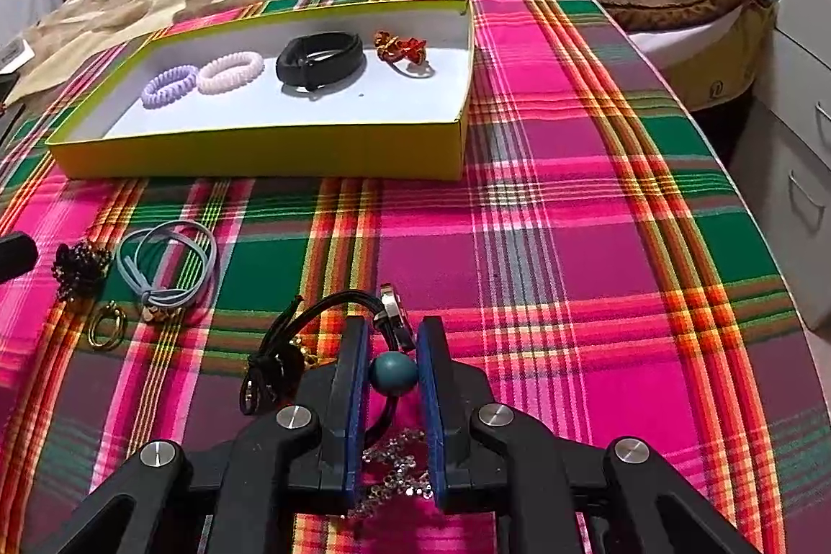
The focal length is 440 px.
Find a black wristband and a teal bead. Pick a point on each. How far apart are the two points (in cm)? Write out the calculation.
Black wristband: pixel (313, 62), depth ≈ 26.1 cm
Teal bead: pixel (393, 374), depth ≈ 10.9 cm
Difference across the image ≈ 14.5 cm
Depth difference = 26.1 - 10.9 = 15.2 cm
Distance = √(difference across the image² + depth difference²) = √(14.5² + 15.2²) = 21.0 cm
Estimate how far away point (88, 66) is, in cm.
43.0
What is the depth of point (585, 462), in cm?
6.8
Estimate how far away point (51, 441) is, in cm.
13.2
